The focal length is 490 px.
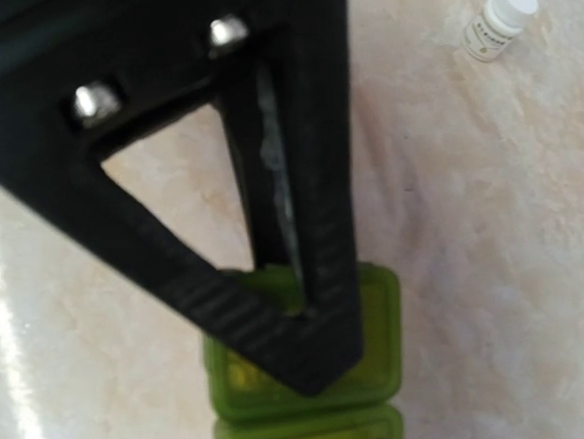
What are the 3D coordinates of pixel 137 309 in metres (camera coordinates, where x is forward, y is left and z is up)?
(0.250, 0.082, -0.048)

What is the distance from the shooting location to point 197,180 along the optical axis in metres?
0.277

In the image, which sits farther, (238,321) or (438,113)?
(438,113)

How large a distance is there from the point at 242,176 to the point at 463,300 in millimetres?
219

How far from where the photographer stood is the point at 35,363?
23.1cm

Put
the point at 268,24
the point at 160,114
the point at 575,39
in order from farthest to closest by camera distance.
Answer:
the point at 575,39 → the point at 160,114 → the point at 268,24

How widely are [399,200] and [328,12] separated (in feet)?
0.784

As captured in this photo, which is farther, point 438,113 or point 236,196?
point 438,113

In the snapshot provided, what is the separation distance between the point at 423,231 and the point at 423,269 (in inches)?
0.96

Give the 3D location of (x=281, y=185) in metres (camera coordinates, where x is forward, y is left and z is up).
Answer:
(0.087, 0.002, 0.006)

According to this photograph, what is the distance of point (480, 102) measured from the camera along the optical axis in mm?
339

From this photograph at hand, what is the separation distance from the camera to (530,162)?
13.16 inches

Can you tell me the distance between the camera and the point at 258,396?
0.089 metres

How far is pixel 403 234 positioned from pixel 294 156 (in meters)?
0.227

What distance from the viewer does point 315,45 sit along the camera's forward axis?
7.2 cm

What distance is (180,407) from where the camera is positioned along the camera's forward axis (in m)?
0.241

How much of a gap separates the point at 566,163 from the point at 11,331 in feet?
1.267

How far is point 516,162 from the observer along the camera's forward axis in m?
0.331

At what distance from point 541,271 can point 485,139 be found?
99mm

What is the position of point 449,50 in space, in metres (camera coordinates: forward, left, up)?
(0.347, -0.119, 0.127)

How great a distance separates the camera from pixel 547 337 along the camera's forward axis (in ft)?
0.976

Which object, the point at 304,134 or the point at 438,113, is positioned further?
the point at 438,113

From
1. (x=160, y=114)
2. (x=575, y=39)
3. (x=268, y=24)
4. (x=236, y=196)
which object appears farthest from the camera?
(x=575, y=39)
